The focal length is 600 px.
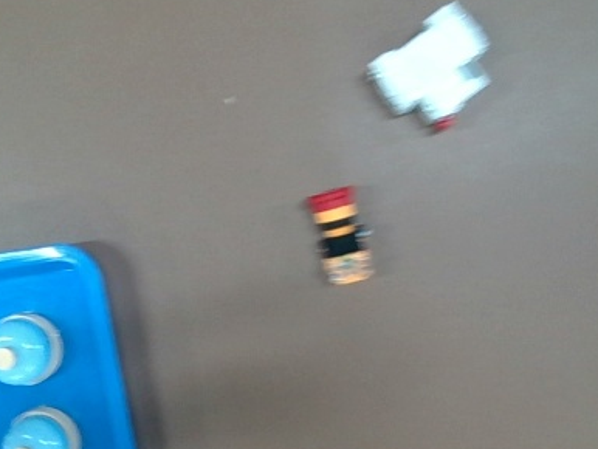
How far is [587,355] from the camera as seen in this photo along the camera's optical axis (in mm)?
496

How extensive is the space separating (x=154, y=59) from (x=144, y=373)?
0.275 m

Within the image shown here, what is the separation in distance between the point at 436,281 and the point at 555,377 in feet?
0.431

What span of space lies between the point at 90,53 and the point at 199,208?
161mm

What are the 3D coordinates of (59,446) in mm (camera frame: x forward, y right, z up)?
(509, -210, -195)

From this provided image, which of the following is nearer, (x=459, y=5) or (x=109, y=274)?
(x=459, y=5)

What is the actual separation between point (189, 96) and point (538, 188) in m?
0.301

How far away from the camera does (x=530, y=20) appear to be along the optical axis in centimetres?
49.3

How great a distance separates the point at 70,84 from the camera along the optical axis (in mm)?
529

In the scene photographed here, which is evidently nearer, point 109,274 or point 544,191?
point 544,191

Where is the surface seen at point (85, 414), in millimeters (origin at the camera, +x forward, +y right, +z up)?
(536, -195, -174)

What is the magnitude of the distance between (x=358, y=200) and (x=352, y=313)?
9.7 cm

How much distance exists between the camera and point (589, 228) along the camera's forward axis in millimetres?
493

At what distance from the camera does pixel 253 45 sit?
514 millimetres

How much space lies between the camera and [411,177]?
506 millimetres

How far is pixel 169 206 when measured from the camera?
52.5 cm

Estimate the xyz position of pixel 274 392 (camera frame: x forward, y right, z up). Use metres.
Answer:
(0.522, -0.021, -0.149)

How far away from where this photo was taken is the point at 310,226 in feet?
1.688

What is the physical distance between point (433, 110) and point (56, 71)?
1.054ft

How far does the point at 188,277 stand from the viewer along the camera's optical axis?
20.69 inches
